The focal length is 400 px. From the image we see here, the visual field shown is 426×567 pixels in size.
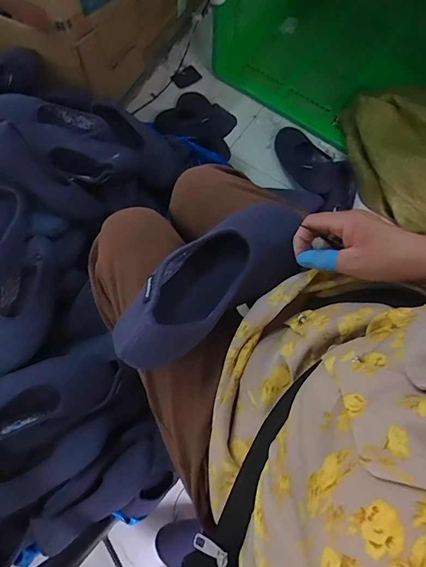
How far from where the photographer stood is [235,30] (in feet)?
3.785

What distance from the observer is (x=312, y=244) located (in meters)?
0.432

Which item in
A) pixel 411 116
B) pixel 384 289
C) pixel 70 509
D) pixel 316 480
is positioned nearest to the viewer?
pixel 316 480

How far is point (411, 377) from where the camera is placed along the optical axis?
226 millimetres

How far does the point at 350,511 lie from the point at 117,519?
0.721 metres

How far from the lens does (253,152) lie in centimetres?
112.5

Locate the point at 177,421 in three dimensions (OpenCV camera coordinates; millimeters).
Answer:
(-39, 151, 431)

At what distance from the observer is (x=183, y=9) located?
1.161 metres

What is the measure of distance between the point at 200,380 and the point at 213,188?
25.7 cm

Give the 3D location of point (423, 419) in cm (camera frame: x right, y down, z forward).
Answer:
(10.4, 6.7, 19.6)

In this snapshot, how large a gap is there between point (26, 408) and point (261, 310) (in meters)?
0.455

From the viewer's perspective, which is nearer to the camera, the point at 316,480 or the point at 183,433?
the point at 316,480

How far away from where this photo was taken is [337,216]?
0.394 m

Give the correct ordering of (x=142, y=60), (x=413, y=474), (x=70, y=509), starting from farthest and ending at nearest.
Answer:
(x=142, y=60) → (x=70, y=509) → (x=413, y=474)

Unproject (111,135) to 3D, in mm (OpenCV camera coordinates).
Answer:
(-222, -325, 869)

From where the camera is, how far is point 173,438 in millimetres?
436

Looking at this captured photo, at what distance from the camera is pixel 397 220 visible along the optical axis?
1.037 metres

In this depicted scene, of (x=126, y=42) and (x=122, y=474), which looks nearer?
(x=122, y=474)

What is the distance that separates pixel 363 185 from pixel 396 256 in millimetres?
757

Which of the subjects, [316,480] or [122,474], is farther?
[122,474]

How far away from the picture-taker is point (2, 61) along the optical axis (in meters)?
0.879

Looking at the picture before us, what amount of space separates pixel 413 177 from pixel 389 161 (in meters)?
0.075

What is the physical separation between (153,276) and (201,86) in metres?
1.017
